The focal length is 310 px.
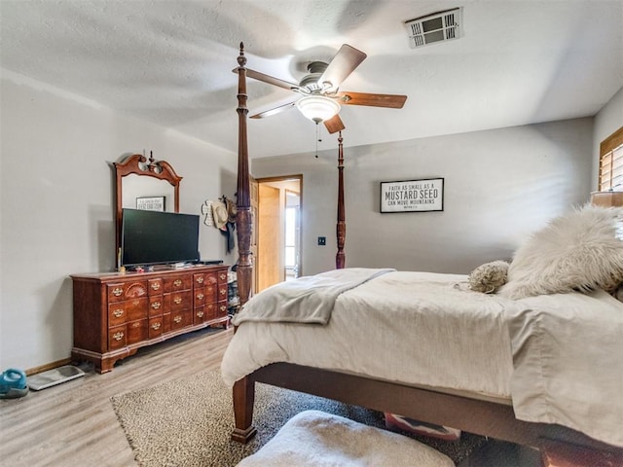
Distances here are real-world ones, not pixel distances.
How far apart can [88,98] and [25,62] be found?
0.61 m

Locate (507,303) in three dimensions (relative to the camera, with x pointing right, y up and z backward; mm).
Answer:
(827, -293, -1324)

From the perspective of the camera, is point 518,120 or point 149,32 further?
point 518,120

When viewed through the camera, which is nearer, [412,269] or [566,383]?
[566,383]

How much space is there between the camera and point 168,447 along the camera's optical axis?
168 centimetres

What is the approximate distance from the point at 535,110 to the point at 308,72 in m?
2.38

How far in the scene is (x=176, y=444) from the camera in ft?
5.59

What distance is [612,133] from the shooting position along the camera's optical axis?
2.78 metres

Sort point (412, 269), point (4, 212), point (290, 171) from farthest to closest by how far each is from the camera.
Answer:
point (290, 171) → point (412, 269) → point (4, 212)

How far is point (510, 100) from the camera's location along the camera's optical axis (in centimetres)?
295

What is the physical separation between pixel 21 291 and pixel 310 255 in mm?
3198

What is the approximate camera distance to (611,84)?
8.46ft

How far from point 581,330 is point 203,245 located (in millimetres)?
4030

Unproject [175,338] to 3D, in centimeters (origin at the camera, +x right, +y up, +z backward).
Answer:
(-153, -118, -355)

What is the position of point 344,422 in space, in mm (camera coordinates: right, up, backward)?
(171, -992, -1646)

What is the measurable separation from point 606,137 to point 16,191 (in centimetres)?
517

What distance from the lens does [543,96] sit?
284cm

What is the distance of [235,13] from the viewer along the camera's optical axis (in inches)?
71.8

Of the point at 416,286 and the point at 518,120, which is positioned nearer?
the point at 416,286

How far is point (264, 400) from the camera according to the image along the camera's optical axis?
217 cm

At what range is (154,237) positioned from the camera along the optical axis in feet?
11.0

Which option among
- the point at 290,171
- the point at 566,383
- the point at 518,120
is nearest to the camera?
the point at 566,383

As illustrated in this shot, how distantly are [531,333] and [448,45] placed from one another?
190 cm
